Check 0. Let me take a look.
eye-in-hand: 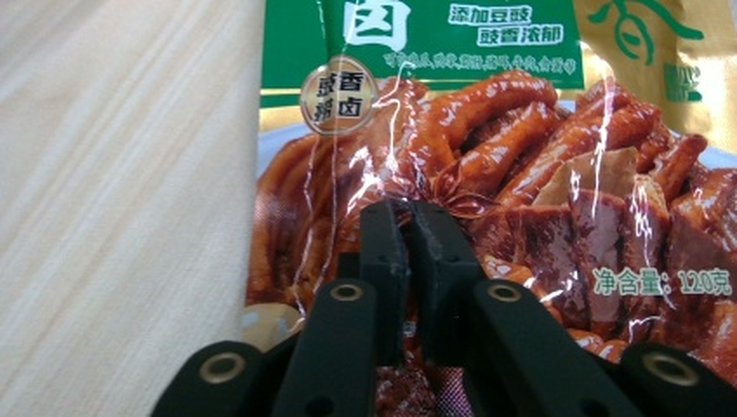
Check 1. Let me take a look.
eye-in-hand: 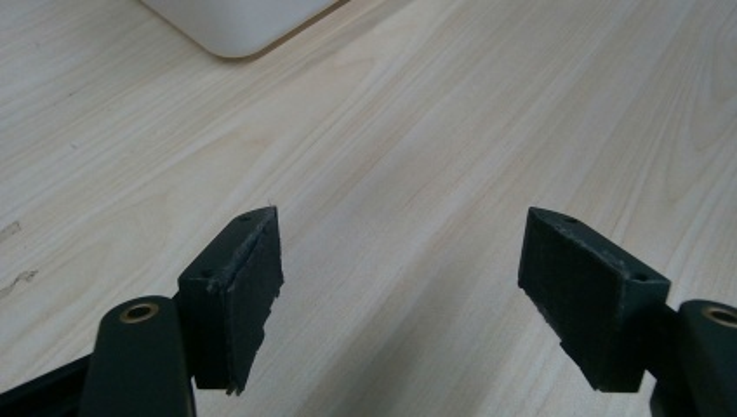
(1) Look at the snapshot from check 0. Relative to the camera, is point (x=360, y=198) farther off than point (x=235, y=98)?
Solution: no
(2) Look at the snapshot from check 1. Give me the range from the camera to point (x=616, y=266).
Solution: 72 mm
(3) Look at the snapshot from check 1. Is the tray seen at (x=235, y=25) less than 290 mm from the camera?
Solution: yes
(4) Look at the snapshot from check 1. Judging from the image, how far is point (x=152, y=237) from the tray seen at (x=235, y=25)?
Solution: 114 mm
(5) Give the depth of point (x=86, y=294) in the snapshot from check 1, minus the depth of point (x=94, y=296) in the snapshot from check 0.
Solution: 32 mm
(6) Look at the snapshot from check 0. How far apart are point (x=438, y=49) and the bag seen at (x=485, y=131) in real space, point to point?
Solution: 33 mm
